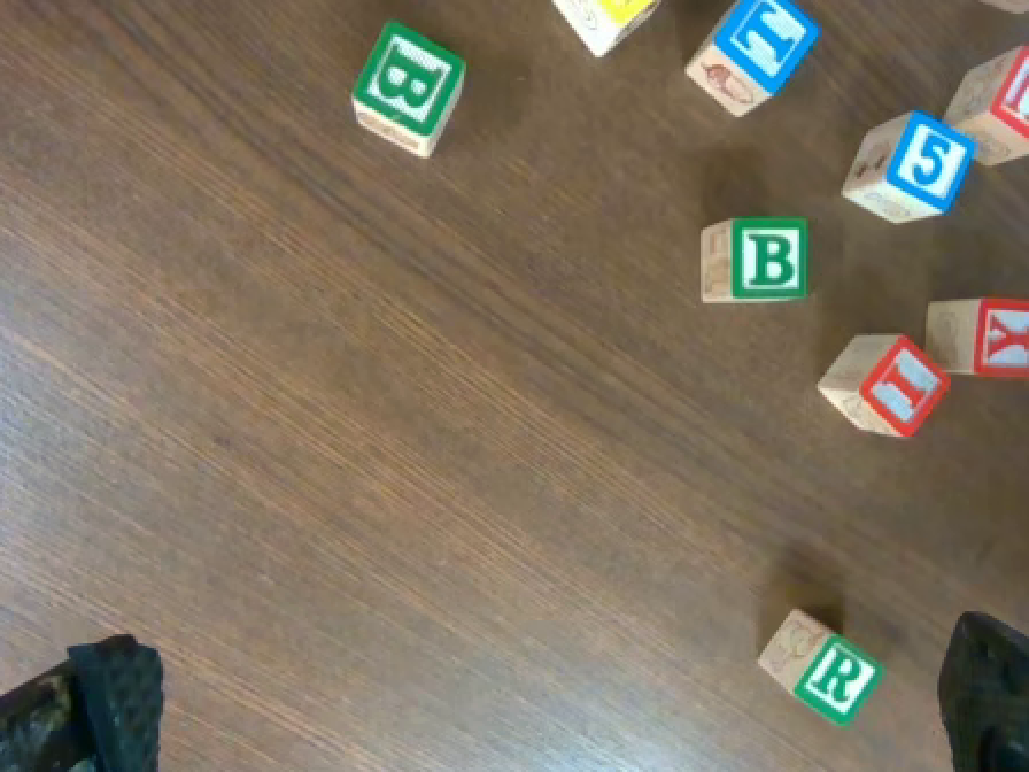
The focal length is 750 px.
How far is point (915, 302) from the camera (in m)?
0.32
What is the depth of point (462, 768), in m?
0.31
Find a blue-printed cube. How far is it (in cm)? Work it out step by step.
Pixel: (913, 159)
Endpoints: (862, 144), (958, 192)
Size in pixels = sqrt((958 - 862)^2 + (192 - 144)^2) = 107 px
Real size: about 4.2 cm
Distance = focal length * real size / size in pixels = 750 * 4.2 / 107 = 29.4 cm
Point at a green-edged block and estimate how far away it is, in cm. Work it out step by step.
Pixel: (841, 676)
Endpoints: (820, 710), (859, 651)
Size in pixels = sqrt((859 - 820)^2 + (710 - 651)^2) = 71 px
Real size: about 2.9 cm
Distance = focal length * real size / size in pixels = 750 * 2.9 / 71 = 30.6 cm
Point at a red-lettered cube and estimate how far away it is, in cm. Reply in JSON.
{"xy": [1016, 95], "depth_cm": 28.7}
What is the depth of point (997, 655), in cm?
8.2
